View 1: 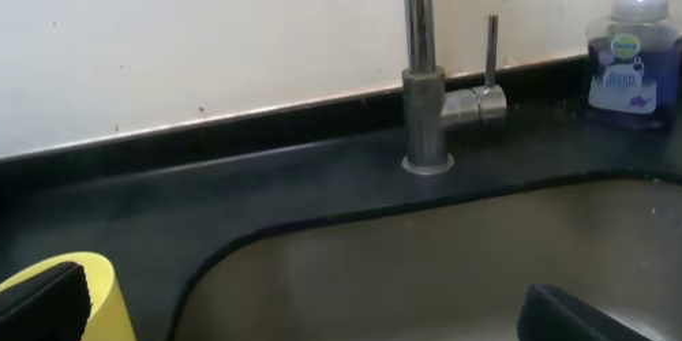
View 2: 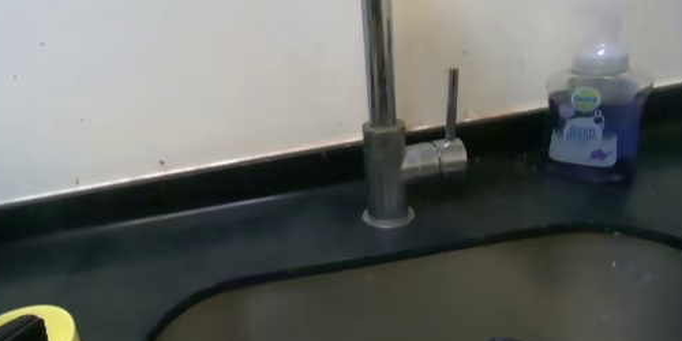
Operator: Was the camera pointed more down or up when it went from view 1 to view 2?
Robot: up
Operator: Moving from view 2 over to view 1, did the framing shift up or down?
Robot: down
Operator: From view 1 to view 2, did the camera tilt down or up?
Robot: up
